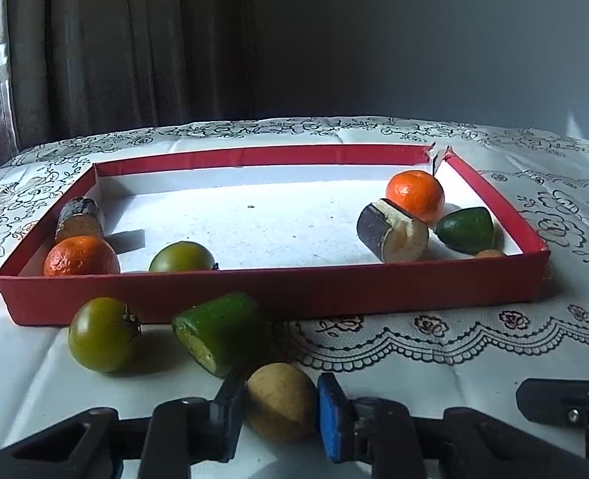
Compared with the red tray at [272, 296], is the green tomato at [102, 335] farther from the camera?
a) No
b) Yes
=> a)
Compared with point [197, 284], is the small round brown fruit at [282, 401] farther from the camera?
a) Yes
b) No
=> b)
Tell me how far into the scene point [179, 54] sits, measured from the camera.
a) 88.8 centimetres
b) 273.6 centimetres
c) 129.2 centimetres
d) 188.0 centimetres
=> a)
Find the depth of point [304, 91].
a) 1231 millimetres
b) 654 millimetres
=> a)
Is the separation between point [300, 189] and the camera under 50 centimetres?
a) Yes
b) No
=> a)
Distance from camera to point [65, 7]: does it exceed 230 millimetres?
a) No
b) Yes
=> b)
